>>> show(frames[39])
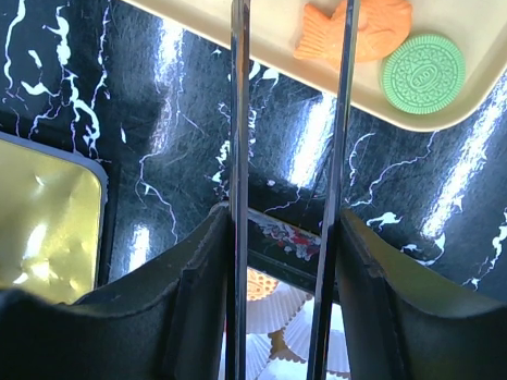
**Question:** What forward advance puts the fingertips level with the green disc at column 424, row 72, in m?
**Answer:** About 0.10 metres

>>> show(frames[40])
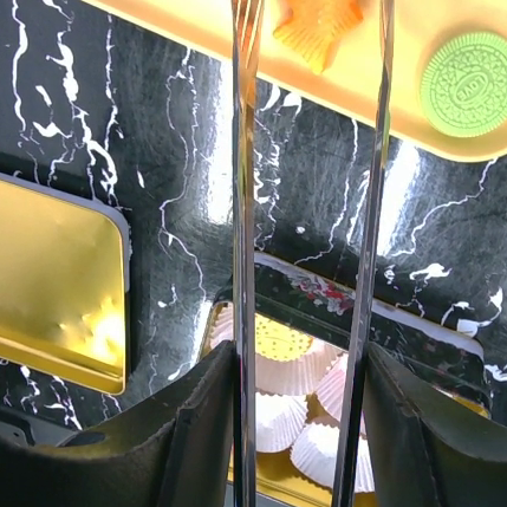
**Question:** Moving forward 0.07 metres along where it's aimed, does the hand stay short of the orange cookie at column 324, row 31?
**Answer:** Yes

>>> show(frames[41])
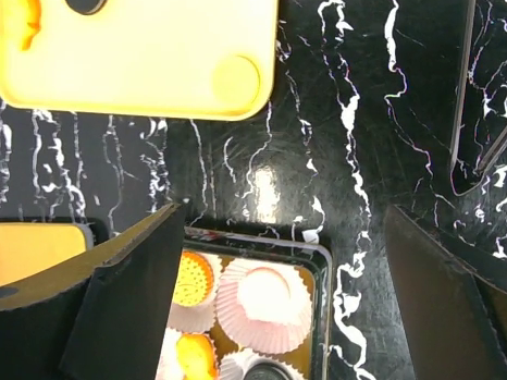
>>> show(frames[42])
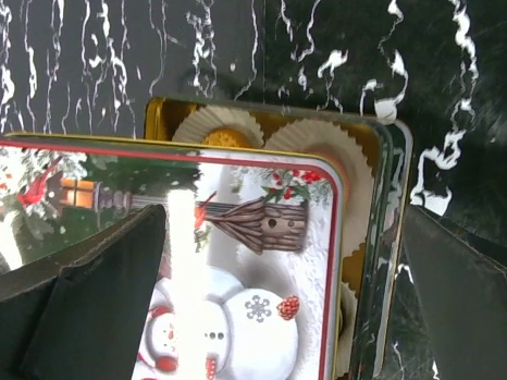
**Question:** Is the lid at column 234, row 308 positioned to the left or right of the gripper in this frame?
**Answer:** Left

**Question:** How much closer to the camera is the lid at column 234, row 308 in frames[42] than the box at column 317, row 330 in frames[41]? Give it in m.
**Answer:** 0.14 metres

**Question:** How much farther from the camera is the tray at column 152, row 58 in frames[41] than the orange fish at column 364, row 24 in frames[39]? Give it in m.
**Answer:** 0.18 metres

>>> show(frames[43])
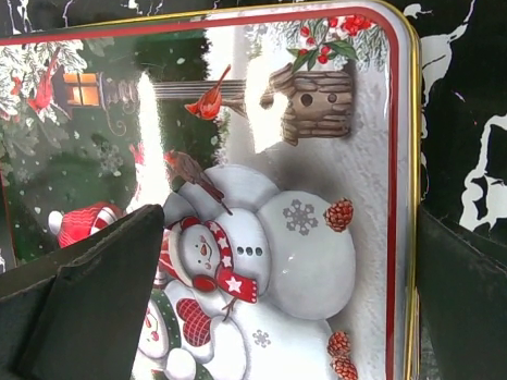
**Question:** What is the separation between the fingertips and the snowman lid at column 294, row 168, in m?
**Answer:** About 0.03 metres

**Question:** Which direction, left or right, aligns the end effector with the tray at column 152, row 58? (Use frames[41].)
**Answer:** Left

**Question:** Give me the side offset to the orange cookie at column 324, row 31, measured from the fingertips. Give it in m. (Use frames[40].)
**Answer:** Right 0.01 metres

